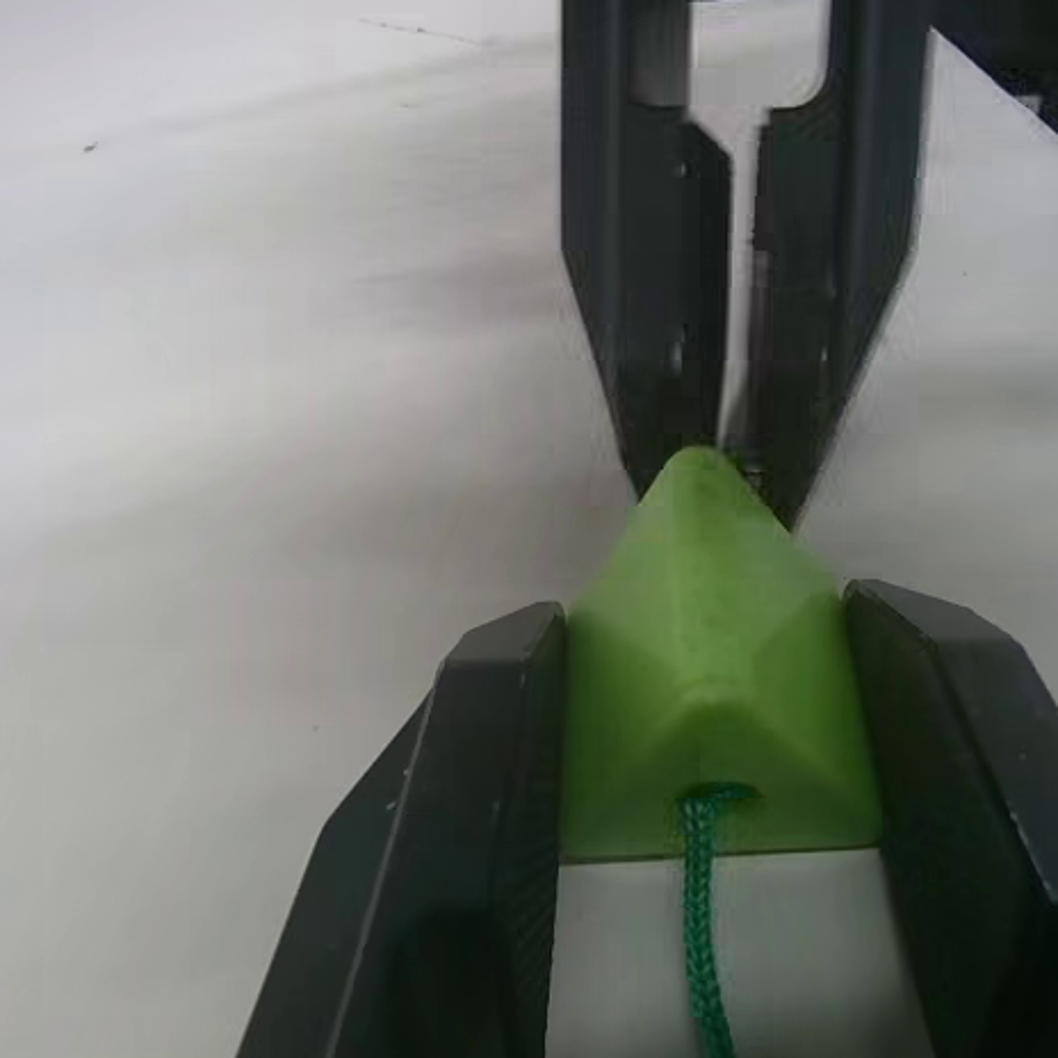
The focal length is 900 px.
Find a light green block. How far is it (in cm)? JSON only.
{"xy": [710, 673], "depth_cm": 7.6}
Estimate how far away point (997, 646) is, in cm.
7.3
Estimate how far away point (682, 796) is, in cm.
8.1
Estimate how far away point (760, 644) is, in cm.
8.1
